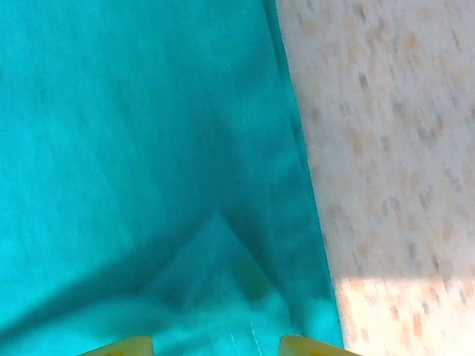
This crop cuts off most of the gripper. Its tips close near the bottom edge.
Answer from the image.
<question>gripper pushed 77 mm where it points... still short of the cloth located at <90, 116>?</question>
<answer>nope</answer>
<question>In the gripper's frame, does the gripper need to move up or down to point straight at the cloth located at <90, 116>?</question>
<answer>It's up in the gripper's frame.</answer>
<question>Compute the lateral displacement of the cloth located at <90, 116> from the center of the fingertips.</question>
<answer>Around 35 mm left.</answer>
